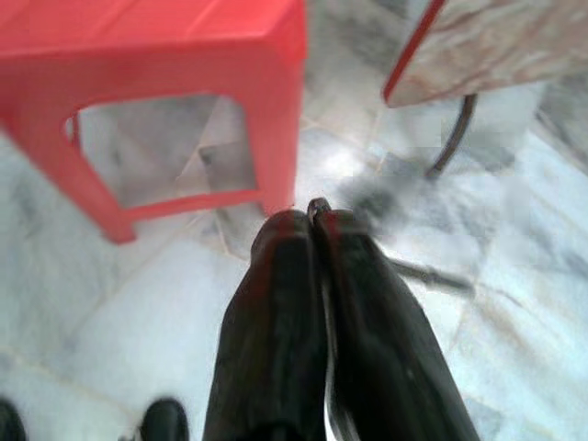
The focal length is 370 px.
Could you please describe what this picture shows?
A black two-fingered gripper points down at a pale tiled floor, with a red stool at the upper left and a marble-patterned surface with a red edge at the upper right.

Give me the range from the camera to the spot at (56, 261). Answer in a sentence.
Its depth is about 61.1 centimetres.

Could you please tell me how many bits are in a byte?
Eight bits

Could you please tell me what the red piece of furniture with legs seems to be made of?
Plastic

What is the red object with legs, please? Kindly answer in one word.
Stool

How far from the camera would you say the spot at (116, 330) is? Tell me briefly.
Approximately 59.8 centimetres.

Is the distance from the camera to the marble floor at pixel (138, 304) smaller than the distance from the camera to the red-edged marble slab at pixel (496, 46)?
no

